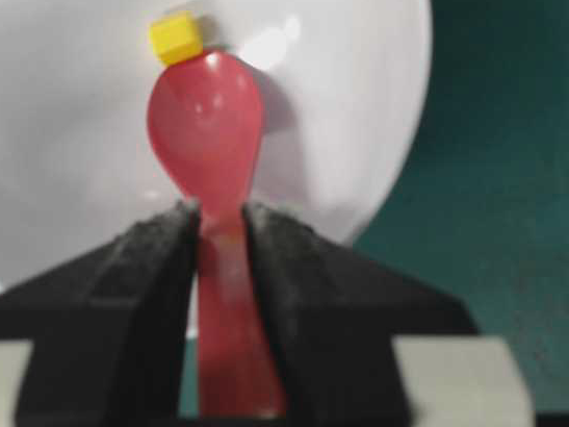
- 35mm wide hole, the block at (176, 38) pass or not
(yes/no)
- Yes.
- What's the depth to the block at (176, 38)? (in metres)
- 0.220m.
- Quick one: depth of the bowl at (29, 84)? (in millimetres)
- 225mm.
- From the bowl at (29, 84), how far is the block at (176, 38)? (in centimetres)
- 5.2cm.
